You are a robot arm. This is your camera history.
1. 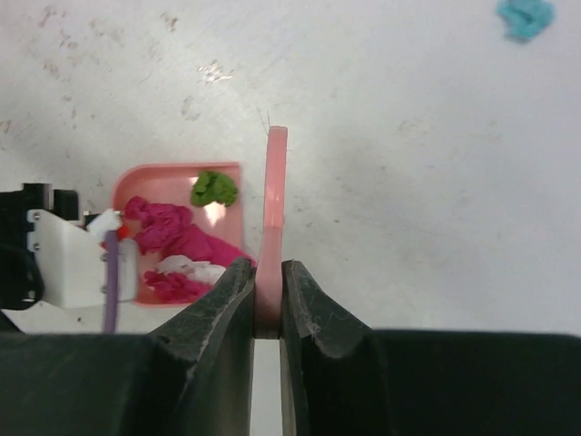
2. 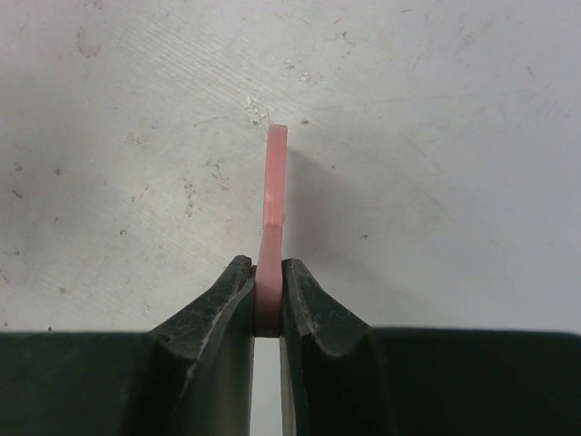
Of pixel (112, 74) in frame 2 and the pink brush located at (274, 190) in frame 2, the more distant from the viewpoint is pixel (112, 74) in frame 2.
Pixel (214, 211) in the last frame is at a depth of 34 cm.
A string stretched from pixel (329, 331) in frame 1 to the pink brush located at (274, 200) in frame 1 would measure 12 cm.
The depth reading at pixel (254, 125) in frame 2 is 32 cm.
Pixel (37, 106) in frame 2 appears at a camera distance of 33 cm.
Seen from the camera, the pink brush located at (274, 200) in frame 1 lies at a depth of 19 cm.
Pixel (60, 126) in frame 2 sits 33 cm from the camera.
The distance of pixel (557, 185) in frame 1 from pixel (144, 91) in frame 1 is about 45 cm.
